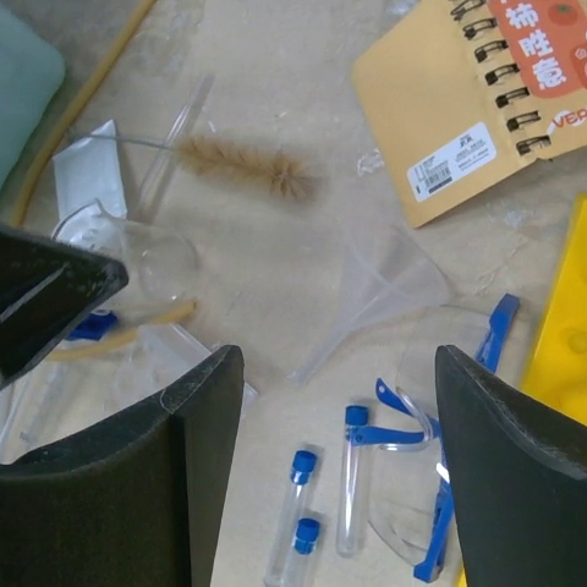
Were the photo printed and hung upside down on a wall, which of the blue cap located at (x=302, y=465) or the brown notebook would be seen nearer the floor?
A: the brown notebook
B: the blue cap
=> A: the brown notebook
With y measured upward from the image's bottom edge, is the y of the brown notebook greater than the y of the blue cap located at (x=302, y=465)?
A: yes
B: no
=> A: yes
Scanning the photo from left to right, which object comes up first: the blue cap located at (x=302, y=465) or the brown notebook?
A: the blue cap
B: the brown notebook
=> A: the blue cap
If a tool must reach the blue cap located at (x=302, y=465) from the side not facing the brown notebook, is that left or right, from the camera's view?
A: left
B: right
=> A: left
